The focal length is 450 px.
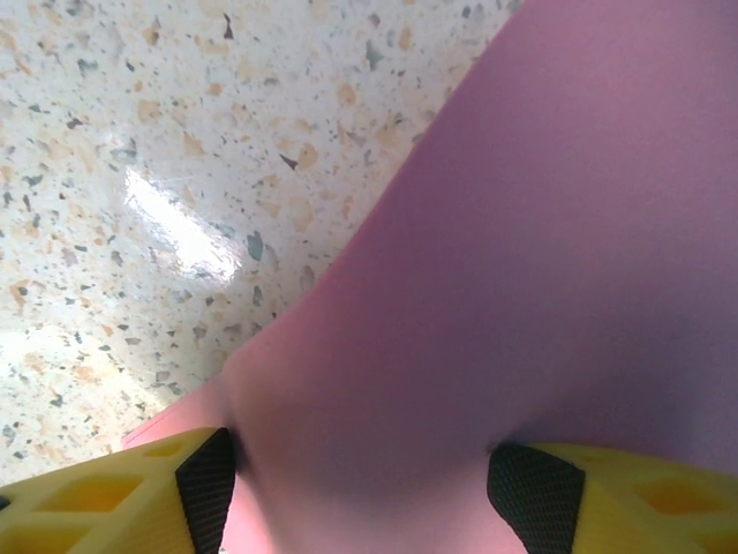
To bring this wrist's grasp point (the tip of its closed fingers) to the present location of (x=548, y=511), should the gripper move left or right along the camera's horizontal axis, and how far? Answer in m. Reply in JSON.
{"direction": "right", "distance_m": 0.029}

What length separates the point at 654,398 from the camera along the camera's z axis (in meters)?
0.079

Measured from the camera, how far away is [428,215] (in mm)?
73

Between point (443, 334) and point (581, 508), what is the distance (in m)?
0.034

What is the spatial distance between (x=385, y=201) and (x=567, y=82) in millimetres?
32

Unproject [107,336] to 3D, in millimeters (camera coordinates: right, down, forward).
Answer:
(-53, 11, 90)

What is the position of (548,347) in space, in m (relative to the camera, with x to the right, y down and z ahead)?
(0.031, 0.012, 0.078)

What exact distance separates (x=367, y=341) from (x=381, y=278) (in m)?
0.012

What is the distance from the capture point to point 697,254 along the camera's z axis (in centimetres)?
7.0

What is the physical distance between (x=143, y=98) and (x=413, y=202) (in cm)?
4.8

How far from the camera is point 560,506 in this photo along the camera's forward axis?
0.075 m

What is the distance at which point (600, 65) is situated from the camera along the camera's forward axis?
63mm

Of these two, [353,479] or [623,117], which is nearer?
[623,117]

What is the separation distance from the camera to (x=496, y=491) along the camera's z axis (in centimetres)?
8.5

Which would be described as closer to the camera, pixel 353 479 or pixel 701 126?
pixel 701 126

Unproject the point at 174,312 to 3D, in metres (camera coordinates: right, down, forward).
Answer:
(-0.038, 0.006, 0.086)

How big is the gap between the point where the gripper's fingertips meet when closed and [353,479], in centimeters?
0.8

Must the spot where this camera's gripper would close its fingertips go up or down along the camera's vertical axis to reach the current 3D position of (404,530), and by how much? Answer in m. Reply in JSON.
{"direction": "down", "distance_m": 0.018}

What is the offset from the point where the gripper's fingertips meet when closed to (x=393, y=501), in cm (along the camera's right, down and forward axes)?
(0.3, 1.1, 0.1)

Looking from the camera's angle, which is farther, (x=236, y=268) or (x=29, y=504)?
(x=236, y=268)

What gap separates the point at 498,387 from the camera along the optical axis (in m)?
0.082

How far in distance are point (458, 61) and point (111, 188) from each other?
0.063m

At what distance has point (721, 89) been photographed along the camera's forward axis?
0.204 feet

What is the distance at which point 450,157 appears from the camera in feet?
0.230
